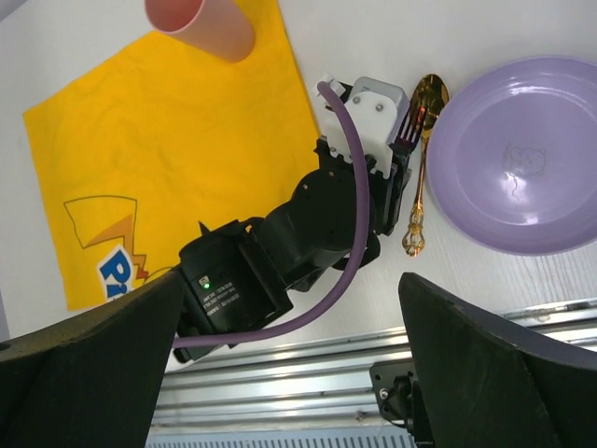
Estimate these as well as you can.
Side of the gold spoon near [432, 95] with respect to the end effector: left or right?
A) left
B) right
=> B
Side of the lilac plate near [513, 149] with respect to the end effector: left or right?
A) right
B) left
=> A
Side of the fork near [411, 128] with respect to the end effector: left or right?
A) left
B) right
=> B
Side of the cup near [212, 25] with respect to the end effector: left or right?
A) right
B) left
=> B
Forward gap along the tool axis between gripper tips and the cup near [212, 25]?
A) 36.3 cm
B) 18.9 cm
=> A
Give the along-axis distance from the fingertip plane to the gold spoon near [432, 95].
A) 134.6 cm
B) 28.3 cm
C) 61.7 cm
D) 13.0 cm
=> B
